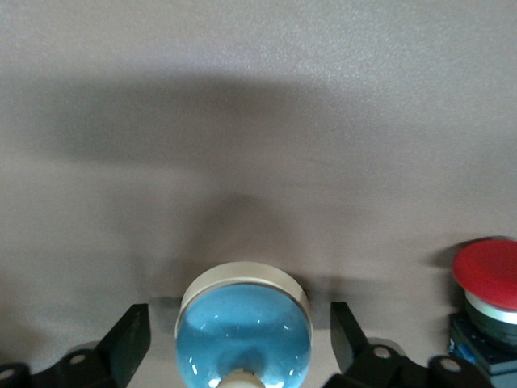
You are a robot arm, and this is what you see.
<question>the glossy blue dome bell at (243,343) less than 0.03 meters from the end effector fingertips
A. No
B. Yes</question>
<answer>A.</answer>
